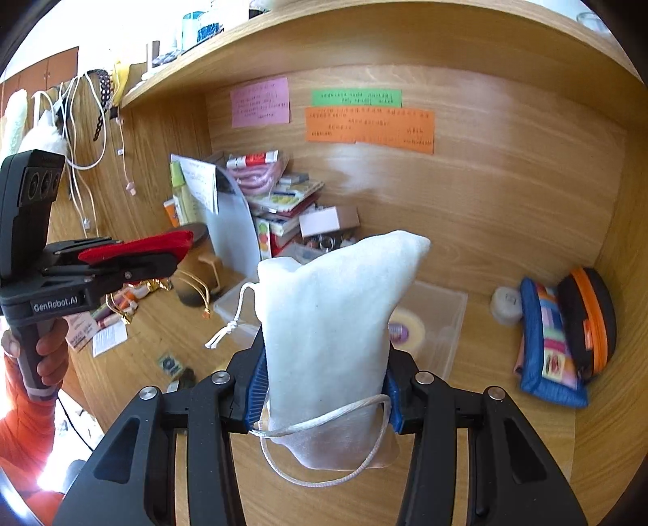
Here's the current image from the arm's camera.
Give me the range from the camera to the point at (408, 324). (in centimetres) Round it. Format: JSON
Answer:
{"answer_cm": 24}
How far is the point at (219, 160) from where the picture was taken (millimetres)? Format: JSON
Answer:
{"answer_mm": 453}
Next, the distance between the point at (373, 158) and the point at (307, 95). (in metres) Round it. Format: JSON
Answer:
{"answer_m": 0.15}
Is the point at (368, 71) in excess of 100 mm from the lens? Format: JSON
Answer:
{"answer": true}
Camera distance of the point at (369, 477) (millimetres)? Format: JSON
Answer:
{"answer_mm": 172}
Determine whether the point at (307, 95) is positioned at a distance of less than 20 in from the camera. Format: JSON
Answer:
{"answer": true}
